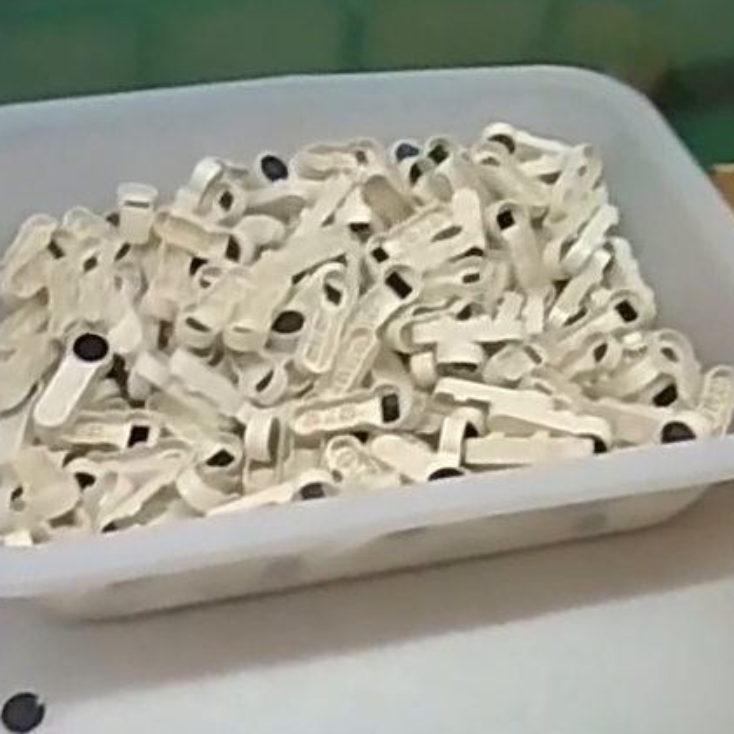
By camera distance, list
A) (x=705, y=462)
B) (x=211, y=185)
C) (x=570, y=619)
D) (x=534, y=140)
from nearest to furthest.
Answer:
(x=705, y=462)
(x=570, y=619)
(x=211, y=185)
(x=534, y=140)

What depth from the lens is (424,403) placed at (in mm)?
478

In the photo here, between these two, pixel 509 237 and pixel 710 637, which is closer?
pixel 710 637

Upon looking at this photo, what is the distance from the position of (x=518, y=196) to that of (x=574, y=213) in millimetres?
28

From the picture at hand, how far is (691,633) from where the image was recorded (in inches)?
18.23

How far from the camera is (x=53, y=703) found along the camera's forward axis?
420 millimetres

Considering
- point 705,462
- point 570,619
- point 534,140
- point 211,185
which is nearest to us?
point 705,462

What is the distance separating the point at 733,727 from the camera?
1.418 feet

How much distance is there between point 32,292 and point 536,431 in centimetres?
23.2

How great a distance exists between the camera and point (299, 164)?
54.7cm

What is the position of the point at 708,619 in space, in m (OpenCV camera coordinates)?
(0.140, 0.103, 0.467)

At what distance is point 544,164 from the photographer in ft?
1.856

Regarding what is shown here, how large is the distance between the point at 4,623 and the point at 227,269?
0.574 ft

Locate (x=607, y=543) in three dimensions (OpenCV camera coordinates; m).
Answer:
(0.106, 0.078, 0.504)

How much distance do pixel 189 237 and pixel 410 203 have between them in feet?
0.352

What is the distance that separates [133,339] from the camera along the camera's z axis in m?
0.482

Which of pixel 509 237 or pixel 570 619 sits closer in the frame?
pixel 570 619

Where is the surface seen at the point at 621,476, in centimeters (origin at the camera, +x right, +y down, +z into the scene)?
(9.5, 4.1, 42.5)

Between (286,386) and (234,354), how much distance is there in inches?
1.04

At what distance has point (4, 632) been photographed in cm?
44.0

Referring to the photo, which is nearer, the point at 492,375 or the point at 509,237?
the point at 492,375

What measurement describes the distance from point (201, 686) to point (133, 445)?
0.100 meters

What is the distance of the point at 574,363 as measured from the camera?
495mm
